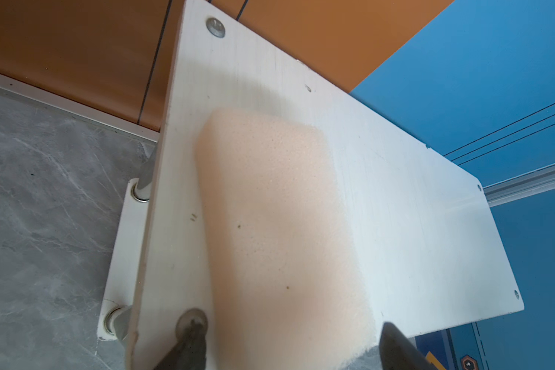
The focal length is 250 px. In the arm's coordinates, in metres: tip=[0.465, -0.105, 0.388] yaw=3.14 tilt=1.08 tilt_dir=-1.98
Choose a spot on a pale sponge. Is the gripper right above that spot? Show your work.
Pale sponge: pixel (293, 315)
Where the gripper would land: (290, 340)
Error right in the image ≈ 0.001 m
Error up in the image ≈ 0.009 m
Image right, in the arm's axes = (cos(yaw), sin(yaw)) = (cos(3.14), sin(3.14)) = (-1.000, 0.002)
Image up, in the arm's axes = (-sin(yaw), cos(yaw)) = (-0.002, -1.000)
Move = error right · image right + error up · image up = 0.001 · (-1.000, 0.002) + 0.009 · (-0.002, -1.000) = (-0.001, -0.009) m
New position = tip + move = (0.465, -0.105) + (-0.001, -0.009) = (0.464, -0.114) m
Distance to move = √((-0.001)² + (-0.009)²) = 0.009 m
Lined up (within 0.02 m)? 0.009 < 0.02, so yes
